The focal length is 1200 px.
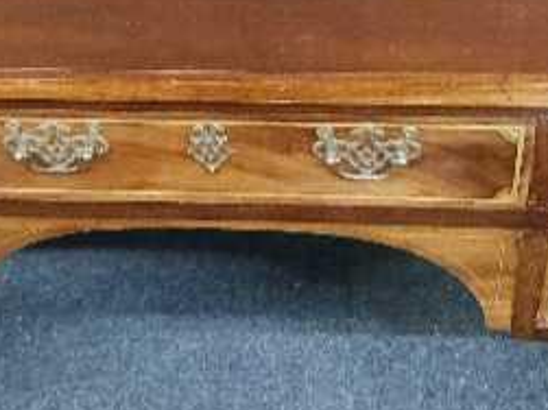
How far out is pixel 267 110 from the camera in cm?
94

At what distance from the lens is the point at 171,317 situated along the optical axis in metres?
1.68

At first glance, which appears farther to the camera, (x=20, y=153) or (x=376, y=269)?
(x=376, y=269)

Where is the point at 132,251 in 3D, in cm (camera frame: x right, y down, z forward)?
(-21, 7, 177)

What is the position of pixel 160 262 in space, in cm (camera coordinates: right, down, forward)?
(-16, 8, 175)

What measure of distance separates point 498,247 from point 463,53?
0.21 metres

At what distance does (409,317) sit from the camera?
1.66m

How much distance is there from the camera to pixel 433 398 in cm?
157

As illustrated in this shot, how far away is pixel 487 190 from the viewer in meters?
0.99

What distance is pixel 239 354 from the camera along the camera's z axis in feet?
5.35

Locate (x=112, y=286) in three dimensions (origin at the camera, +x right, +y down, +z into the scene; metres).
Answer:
(-0.23, 0.12, 1.73)

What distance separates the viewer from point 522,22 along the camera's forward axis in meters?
0.93

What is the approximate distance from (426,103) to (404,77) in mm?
31

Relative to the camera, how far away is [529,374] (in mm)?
1595

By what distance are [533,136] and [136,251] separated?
0.93 m

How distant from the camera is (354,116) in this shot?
94 cm

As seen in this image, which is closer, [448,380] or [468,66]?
[468,66]

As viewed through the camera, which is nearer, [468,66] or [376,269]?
[468,66]

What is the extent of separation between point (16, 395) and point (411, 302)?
551mm

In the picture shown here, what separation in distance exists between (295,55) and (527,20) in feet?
0.61

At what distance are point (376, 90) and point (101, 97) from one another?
209mm
